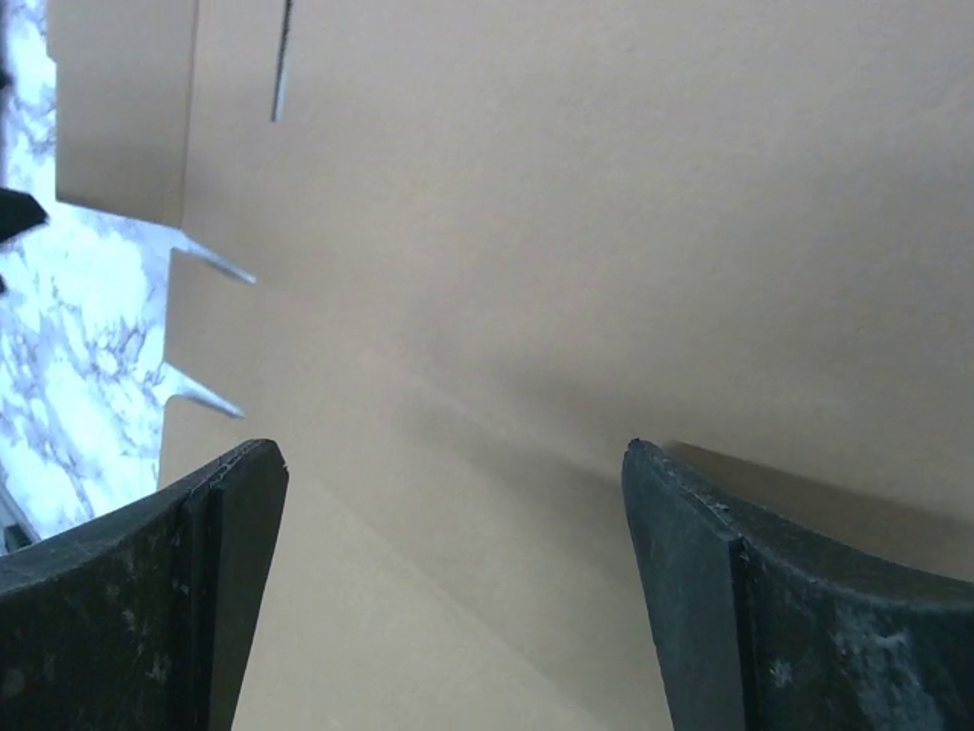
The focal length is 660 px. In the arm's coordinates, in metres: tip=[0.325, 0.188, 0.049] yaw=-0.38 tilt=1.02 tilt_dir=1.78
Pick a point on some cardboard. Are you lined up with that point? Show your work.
Cardboard: at (714, 224)
Going straight down, the gripper lands at: (545, 432)
Offset right in the image ~ 0.046 m
Offset up in the image ~ 0.050 m
Image right, in the arm's axes = (cos(yaw), sin(yaw)) = (cos(-0.38), sin(-0.38)) = (0.929, -0.371)
Image up, in the arm's axes = (-sin(yaw), cos(yaw)) = (0.371, 0.929)
Move = offset right * image right + offset up * image up = 0.046 * (0.929, -0.371) + 0.050 * (0.371, 0.929) = (0.061, 0.029) m
New position = tip + move = (0.325, 0.188) + (0.061, 0.029) = (0.386, 0.217) m
Distance to move = sqrt(0.061**2 + 0.029**2) = 0.068 m
Lined up (within 0.02 m)? 0.068 >= 0.02, so no
